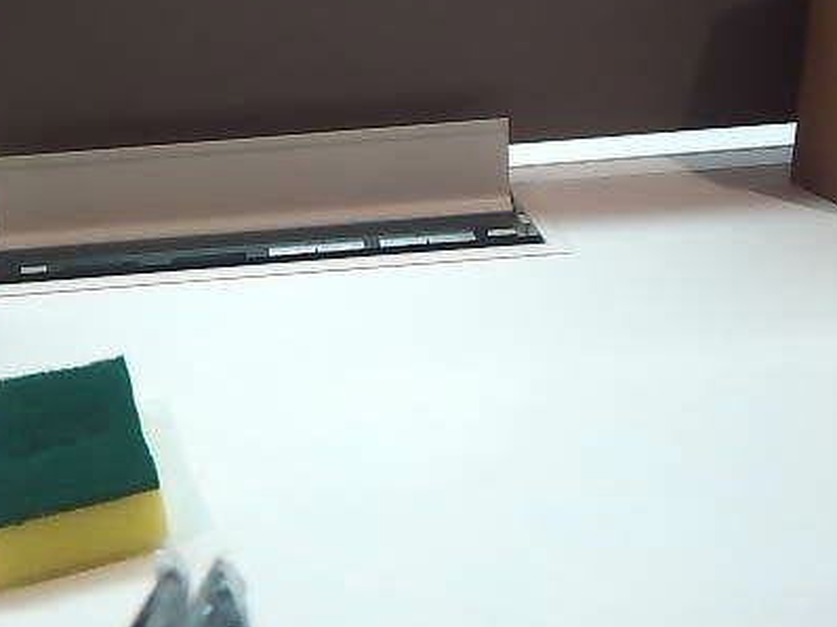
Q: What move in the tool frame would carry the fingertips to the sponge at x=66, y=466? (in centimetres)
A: left by 8 centimetres / down by 20 centimetres / forward by 20 centimetres
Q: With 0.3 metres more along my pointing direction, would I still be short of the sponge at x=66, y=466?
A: no
